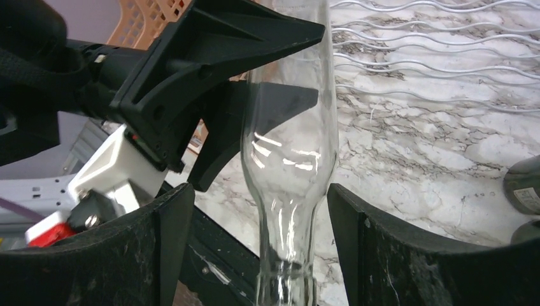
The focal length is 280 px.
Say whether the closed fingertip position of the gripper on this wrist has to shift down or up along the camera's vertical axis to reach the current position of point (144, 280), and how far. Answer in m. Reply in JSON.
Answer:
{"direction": "down", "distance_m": 0.023}

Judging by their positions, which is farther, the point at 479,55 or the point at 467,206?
the point at 479,55

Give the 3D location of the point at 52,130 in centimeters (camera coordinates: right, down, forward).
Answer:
(-17.0, -1.9, 21.2)

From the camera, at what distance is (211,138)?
21.4 centimetres

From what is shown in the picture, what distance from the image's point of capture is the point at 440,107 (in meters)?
0.419

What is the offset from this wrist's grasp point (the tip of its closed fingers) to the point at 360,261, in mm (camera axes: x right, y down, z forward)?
(37, 19, -52)

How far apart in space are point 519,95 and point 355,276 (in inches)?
17.61

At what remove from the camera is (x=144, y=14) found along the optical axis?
535mm

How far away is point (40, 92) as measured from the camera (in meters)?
0.186

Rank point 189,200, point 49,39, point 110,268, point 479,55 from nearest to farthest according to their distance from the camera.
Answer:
point 110,268
point 189,200
point 49,39
point 479,55

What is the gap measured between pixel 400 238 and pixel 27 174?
0.808m

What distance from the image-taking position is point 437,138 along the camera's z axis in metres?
0.412

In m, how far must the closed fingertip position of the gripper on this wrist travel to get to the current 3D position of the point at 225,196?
0.376

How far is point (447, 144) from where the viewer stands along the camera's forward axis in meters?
0.405

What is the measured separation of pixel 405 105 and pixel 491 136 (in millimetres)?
122

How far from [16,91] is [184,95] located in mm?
135

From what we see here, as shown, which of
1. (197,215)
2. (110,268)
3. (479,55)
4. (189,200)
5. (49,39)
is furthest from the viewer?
(197,215)

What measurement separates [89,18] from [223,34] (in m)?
0.578

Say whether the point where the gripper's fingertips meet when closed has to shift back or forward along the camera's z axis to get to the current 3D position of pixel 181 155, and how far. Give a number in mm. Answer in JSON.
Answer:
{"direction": "forward", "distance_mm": 49}

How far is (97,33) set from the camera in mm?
594

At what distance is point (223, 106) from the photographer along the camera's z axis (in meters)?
0.225

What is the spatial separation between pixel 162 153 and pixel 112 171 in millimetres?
30

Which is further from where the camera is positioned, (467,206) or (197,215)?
(197,215)

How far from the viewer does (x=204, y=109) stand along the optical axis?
21.4cm

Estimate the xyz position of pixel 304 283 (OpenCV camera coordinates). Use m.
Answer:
(0.017, 0.064, 0.138)

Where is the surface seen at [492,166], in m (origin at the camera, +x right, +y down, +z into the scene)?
(0.309, 0.017, 0.381)

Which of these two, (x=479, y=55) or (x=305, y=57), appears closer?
(x=305, y=57)
